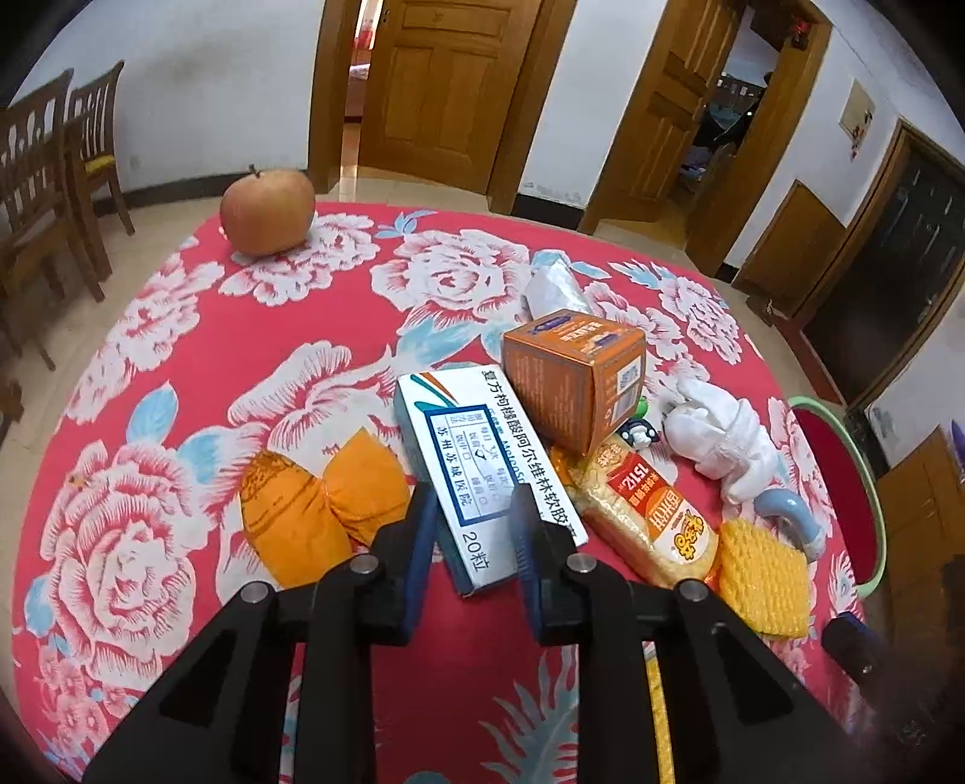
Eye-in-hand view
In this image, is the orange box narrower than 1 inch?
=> no
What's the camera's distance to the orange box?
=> 5.4 inches
